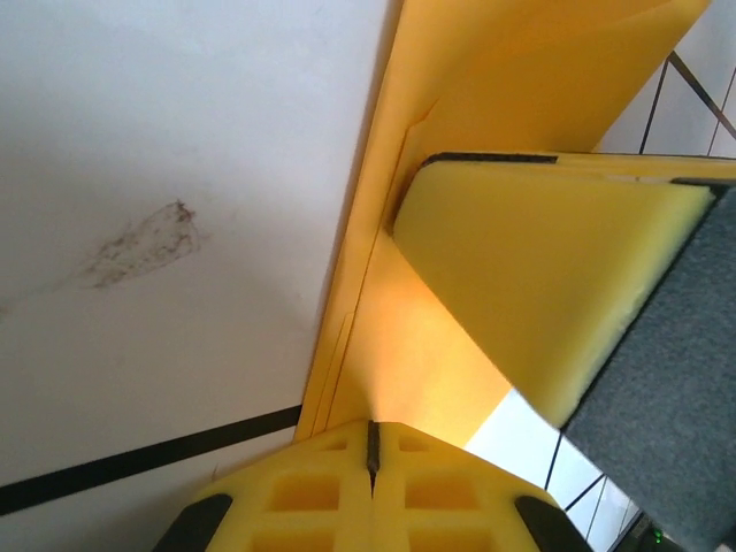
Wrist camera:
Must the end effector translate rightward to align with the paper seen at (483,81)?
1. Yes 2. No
1.
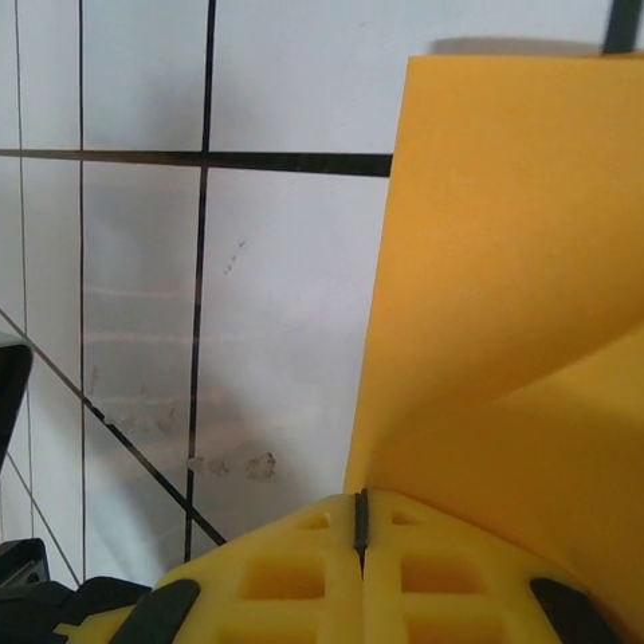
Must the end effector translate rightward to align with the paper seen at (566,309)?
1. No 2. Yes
2.
